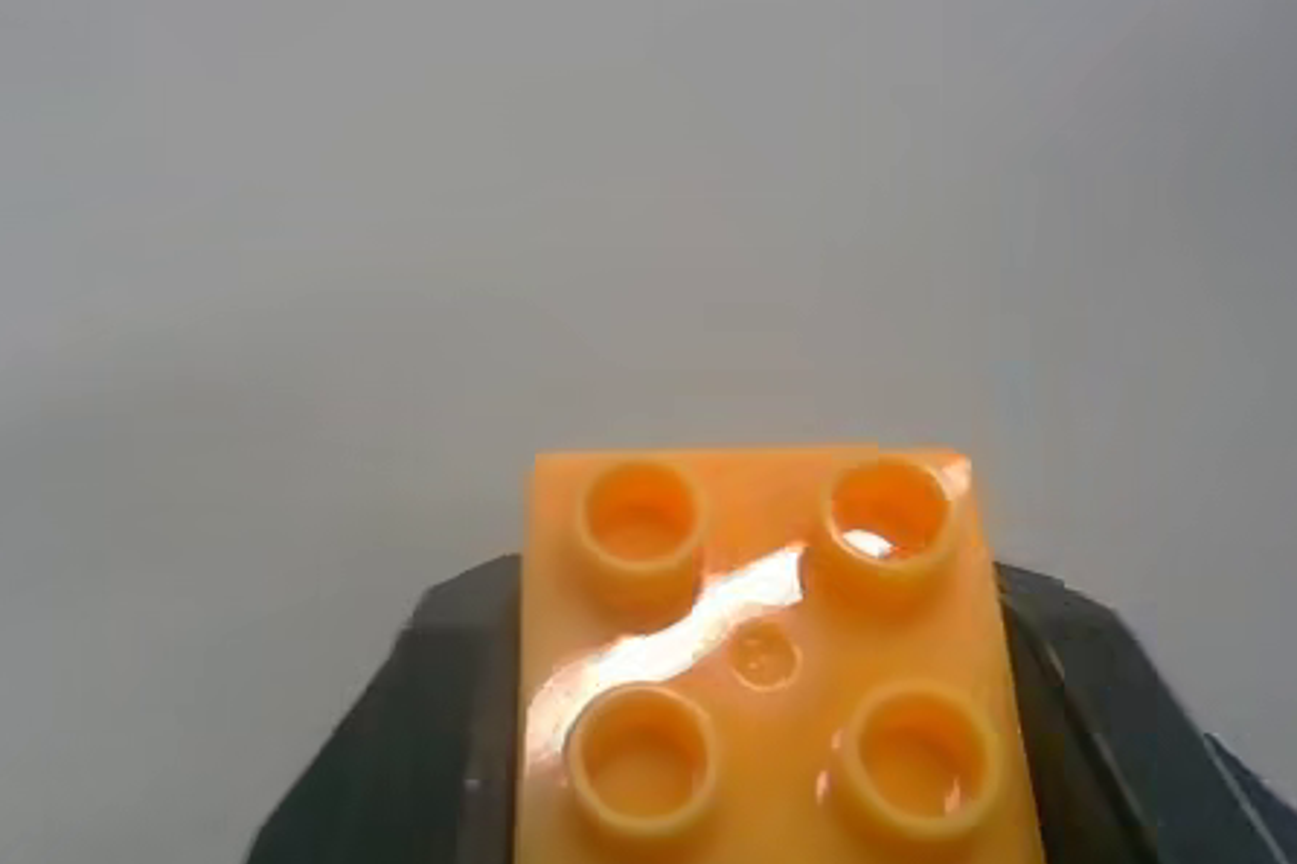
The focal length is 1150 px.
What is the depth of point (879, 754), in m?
0.073
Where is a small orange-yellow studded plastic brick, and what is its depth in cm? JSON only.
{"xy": [777, 784], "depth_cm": 7.2}
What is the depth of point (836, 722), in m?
0.074
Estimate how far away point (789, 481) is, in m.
0.083
